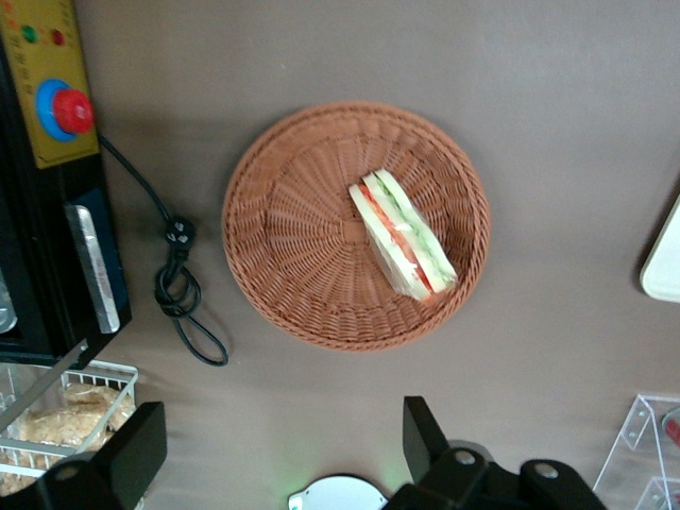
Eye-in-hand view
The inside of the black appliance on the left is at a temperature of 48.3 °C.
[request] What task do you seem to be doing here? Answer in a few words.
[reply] Picking or placing a sandwich
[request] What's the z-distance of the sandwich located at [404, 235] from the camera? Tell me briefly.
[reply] The depth is 41.0 centimeters.
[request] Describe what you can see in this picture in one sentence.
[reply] A wrapped sandwich sits in a round wicker basket on a grey surface, with a black appliance with a yellow panel, a coiled black cord and a white wire basket to the left, and black gripper parts at the bottom.
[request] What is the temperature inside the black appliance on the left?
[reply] The inside of the black appliance is at 48.3 °C.
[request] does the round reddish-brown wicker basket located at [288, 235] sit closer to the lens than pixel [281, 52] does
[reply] Nope.
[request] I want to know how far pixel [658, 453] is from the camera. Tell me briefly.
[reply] Estimated at 61.9 centimeters.
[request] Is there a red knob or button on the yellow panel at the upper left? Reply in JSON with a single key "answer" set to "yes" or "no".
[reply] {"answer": "yes"}
